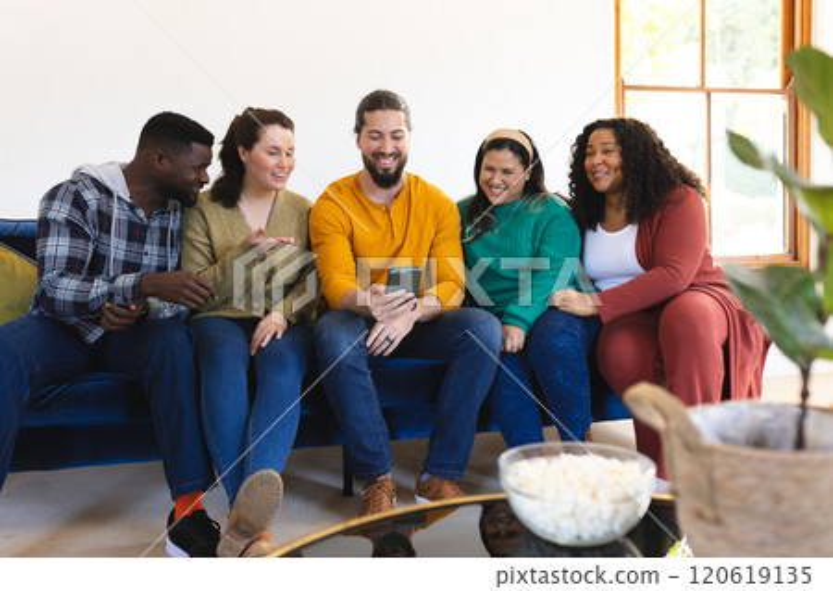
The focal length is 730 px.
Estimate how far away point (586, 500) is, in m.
0.838
